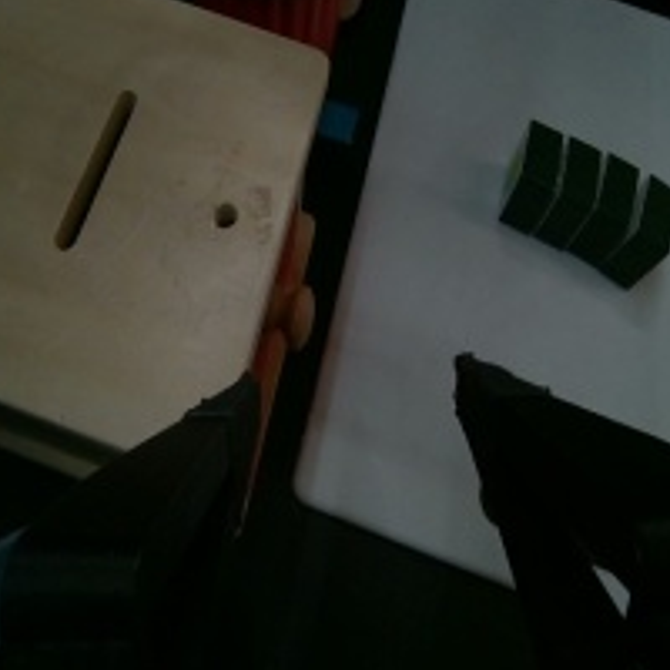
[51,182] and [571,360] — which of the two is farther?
[571,360]

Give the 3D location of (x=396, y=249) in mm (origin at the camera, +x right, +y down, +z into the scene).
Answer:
(36, -38, 308)

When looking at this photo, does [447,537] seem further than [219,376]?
Yes

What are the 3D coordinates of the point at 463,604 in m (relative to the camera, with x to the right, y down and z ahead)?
(0.062, 0.097, 0.256)

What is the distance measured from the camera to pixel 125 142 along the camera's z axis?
7.75 inches

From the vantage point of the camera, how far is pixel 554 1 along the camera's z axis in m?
0.383

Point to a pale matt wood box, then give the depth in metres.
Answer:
(108, 179), 0.191 metres

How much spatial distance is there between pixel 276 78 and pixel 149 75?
2.01 inches

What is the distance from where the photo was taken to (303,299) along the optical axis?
0.230 meters

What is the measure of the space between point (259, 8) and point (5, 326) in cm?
15.2

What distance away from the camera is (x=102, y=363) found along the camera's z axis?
0.171 m

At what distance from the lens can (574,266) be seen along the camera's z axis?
317 mm

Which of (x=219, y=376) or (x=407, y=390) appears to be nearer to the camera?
(x=219, y=376)

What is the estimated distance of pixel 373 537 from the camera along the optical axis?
0.856ft

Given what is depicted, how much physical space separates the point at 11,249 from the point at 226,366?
0.082m

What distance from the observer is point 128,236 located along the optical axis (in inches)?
7.29

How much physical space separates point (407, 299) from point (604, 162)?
0.414ft

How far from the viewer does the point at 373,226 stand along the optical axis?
1.019 feet
